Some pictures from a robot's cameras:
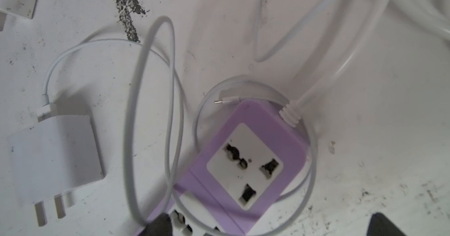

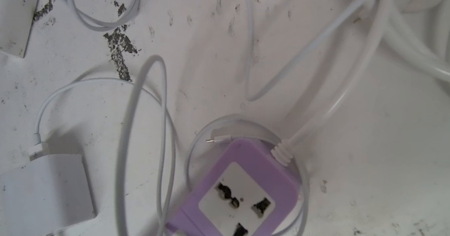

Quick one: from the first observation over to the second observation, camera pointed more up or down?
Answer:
up
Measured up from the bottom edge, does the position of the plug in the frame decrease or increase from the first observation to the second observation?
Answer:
decrease
